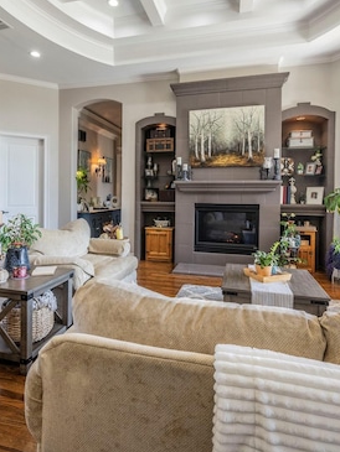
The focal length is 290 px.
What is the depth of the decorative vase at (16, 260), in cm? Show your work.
Endpoints: (18, 245), (18, 278)
True size ≈ 25.8 cm
Size in the image = 278 − 245 = 33 px
Depth = focal length × true size ÷ size in the image = 290 × 25.8 ÷ 33 = 226.7 cm
